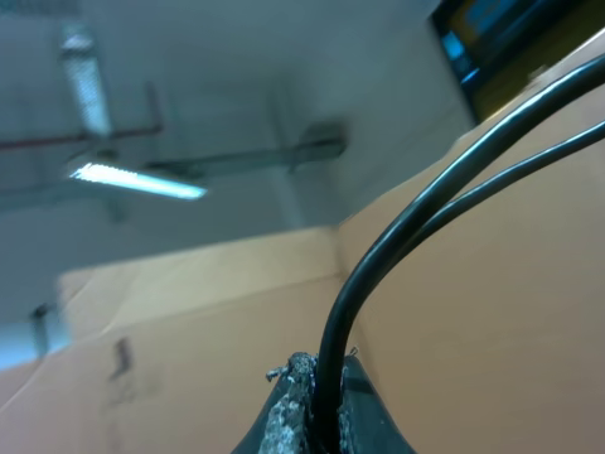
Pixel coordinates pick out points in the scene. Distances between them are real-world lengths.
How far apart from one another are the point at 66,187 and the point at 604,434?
4.22 metres

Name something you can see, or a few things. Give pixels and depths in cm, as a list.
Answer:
- cardboard wall (591, 317): 46.7 cm

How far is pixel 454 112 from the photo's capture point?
116.90 inches

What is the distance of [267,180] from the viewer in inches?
180.41

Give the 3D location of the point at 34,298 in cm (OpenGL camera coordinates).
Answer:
(-224.8, -60.0, -362.0)

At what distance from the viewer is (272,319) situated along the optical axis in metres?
1.03

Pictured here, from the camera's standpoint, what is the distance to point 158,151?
12.811ft

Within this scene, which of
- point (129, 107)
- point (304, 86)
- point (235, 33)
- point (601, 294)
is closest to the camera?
point (601, 294)

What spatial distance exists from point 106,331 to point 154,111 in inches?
132.32

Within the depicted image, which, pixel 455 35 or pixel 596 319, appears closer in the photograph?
pixel 596 319

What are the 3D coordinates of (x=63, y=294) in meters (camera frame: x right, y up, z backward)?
(-0.496, -0.141, -0.892)

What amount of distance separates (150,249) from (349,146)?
218.1cm

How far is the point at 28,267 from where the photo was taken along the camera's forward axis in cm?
368.4

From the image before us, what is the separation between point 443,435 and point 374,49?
3.40 m

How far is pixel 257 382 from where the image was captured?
96.2cm

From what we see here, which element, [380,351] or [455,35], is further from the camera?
[455,35]

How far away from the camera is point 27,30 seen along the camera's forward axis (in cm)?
286.6

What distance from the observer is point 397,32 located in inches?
129.51
